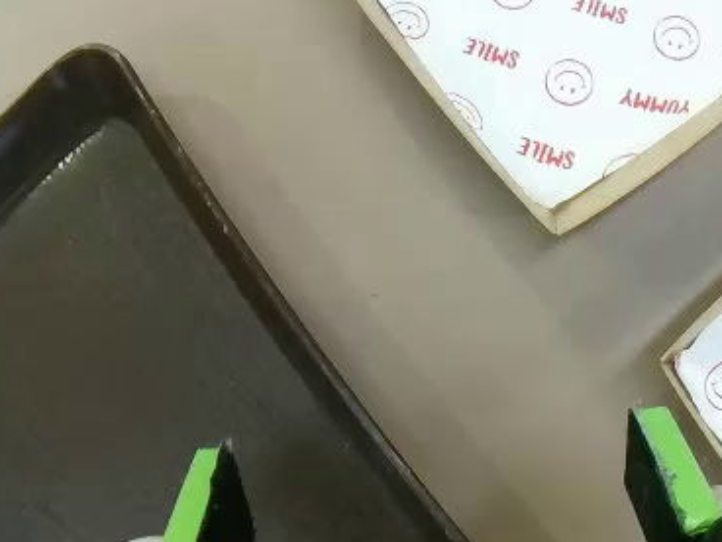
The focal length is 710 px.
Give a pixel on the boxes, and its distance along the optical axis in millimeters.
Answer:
(573,26), 240 millimeters

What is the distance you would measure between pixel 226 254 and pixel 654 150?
0.514ft

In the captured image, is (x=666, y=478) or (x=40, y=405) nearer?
(x=666, y=478)

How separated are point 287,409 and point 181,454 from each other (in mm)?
47

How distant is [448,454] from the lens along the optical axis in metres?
0.24

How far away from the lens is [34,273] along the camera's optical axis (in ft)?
0.92

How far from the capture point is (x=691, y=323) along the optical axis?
0.740 ft

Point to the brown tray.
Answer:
(36, 381)

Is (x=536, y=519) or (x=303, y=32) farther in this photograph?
(x=303, y=32)

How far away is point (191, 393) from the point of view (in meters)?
0.26

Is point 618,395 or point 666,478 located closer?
point 666,478

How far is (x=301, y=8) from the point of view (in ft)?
0.87

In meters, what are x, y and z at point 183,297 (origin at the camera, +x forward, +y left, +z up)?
(0.262, 0.067, -0.011)

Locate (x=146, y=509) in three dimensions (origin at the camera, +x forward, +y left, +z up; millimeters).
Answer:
(259, 85, -93)

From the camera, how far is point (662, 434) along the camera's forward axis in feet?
0.39

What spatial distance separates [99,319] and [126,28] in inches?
4.85

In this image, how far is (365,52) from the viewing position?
259 millimetres

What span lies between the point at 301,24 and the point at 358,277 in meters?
0.10

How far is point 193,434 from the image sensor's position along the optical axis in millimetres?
257
